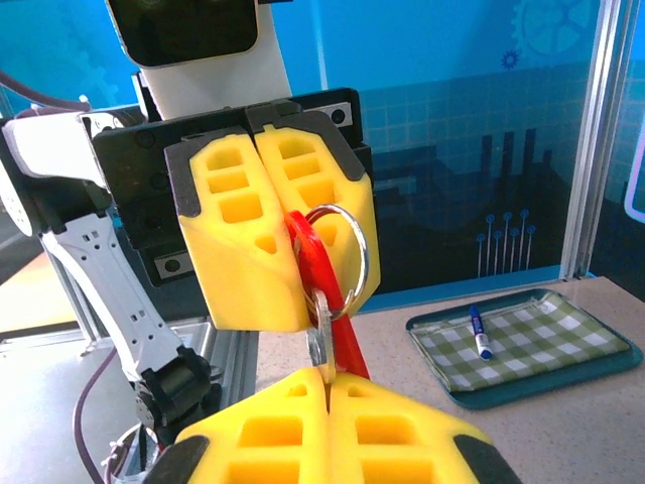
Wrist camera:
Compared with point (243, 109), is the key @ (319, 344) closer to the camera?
yes
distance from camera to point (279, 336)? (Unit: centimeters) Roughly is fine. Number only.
74
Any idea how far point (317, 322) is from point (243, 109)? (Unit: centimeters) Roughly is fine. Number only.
9
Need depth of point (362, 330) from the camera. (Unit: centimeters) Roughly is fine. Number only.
73
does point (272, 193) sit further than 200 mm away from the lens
no
